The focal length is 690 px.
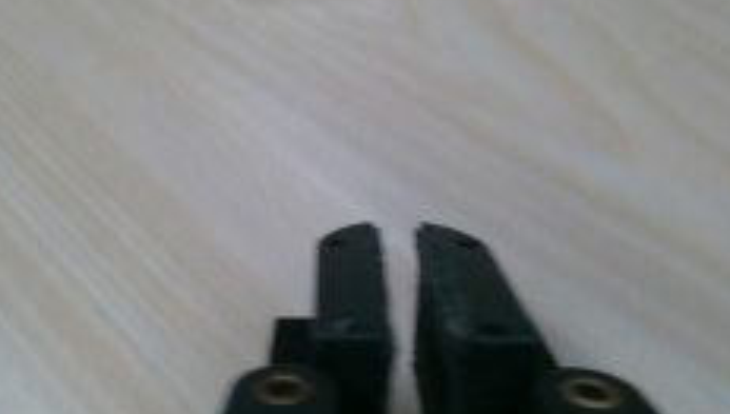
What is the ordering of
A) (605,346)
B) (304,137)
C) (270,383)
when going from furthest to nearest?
(304,137) → (605,346) → (270,383)

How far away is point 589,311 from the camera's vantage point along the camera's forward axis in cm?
13.1

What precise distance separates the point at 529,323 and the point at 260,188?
0.081m

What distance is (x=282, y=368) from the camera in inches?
2.82

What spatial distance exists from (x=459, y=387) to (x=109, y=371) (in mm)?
77

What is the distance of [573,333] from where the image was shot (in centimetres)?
12.9

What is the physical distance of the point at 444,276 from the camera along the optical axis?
0.086 meters

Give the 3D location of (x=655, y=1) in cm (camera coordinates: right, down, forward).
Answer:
(7.0, -5.0, 17.2)

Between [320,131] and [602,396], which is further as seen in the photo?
[320,131]

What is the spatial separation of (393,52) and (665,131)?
0.205 feet

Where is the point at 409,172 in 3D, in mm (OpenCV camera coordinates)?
(9, -7, 146)

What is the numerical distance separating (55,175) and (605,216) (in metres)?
0.116

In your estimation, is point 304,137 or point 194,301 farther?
point 304,137

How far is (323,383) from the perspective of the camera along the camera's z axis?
0.228 ft

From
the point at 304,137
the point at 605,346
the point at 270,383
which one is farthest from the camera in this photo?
the point at 304,137

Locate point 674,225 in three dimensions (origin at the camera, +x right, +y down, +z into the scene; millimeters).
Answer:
(62, 4, 140)

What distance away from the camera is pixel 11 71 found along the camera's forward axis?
160mm

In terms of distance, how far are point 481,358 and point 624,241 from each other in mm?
77

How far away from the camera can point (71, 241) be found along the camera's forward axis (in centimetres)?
13.7

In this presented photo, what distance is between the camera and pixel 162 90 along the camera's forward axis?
157mm

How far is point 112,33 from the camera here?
0.545 ft

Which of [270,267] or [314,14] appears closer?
[270,267]

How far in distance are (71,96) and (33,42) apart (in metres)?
0.021
